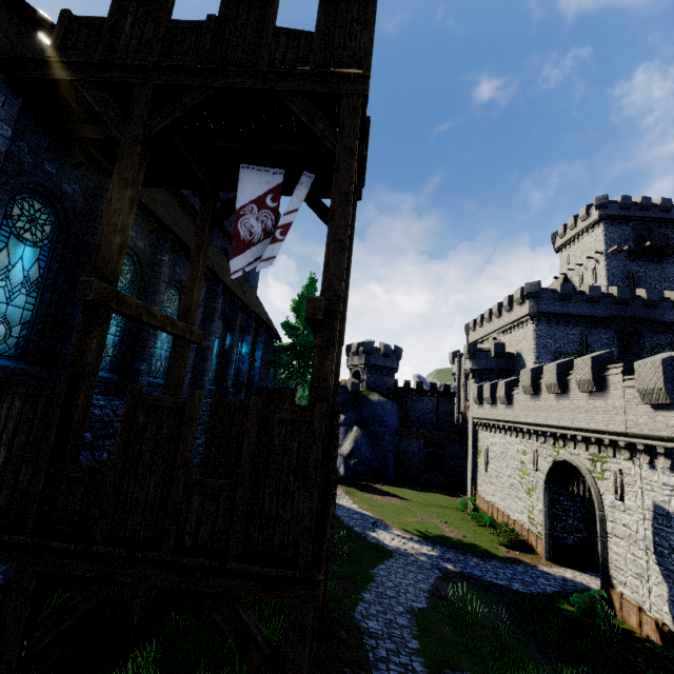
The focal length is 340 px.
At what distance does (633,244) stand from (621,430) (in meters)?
41.8

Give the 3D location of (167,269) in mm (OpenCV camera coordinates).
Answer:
(-6093, -2449, 12148)

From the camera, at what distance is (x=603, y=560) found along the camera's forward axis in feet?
55.0

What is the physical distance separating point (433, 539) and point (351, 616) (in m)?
15.1

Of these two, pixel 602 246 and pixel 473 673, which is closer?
pixel 473 673

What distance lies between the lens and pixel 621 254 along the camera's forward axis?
44.1 m

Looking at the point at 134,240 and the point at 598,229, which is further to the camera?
the point at 598,229

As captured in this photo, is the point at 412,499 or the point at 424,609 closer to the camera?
the point at 424,609

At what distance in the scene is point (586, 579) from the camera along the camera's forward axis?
19.2 m

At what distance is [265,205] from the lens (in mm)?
8320

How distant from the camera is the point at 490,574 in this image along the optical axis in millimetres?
18703

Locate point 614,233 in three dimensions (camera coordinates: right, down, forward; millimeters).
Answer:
(36797, -13755, 44688)

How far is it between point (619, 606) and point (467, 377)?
99.4ft

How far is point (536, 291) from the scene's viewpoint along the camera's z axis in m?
36.9

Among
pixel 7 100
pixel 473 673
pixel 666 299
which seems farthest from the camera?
pixel 666 299

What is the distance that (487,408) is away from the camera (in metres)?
31.7

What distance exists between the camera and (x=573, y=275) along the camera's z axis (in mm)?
50344

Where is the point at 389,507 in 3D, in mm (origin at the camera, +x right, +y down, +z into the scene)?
(4578, 14936, 29594)

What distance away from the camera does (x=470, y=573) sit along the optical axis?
1855 cm

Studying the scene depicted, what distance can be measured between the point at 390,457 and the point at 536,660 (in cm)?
2943

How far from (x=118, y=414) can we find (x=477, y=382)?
40.6 meters

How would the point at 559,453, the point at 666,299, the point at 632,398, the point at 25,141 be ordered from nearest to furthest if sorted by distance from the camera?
the point at 25,141 < the point at 632,398 < the point at 559,453 < the point at 666,299

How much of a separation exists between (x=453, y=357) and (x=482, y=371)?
26.4 feet
